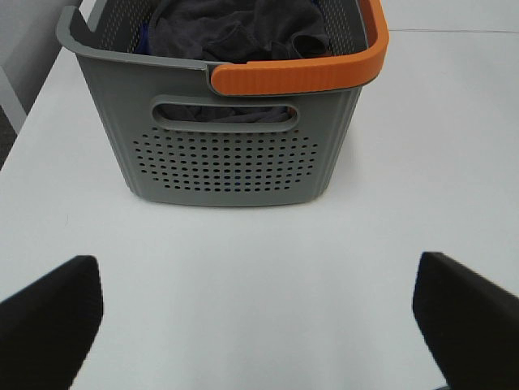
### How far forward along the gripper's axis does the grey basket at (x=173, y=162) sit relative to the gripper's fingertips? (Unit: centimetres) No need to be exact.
26 centimetres in the pointing direction.

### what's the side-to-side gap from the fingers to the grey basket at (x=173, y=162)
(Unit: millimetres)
Should be 75 millimetres to the left.

